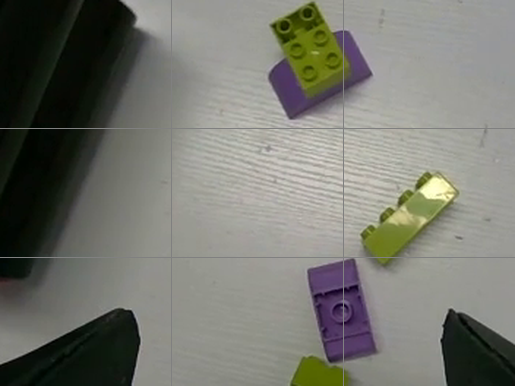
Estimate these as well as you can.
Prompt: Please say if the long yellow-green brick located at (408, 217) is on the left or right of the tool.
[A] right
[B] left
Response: [A]

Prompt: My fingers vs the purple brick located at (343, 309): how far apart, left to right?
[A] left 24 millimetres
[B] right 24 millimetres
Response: [B]

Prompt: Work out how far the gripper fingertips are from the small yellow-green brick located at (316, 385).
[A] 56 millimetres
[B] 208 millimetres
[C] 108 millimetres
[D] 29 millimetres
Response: [B]

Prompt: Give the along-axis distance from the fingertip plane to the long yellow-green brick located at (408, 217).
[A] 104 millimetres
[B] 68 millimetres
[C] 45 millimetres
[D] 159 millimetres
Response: [D]

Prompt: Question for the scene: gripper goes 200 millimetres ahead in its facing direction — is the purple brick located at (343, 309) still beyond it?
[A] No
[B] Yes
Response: [A]

